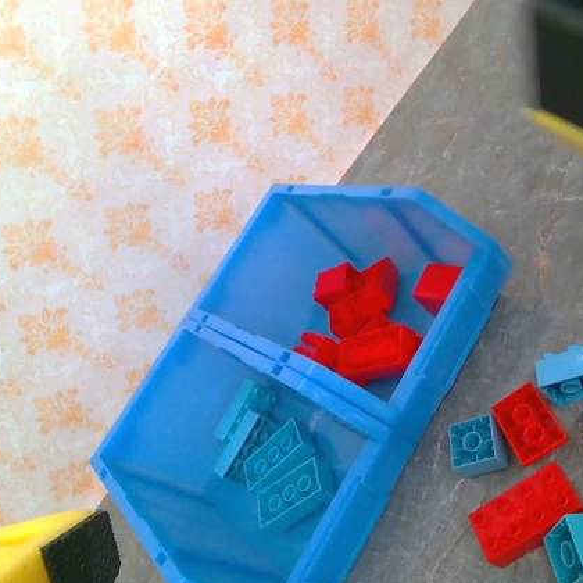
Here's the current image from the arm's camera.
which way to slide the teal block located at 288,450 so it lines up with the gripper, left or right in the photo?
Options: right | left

right

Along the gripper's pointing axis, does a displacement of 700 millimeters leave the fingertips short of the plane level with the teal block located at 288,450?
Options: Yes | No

No

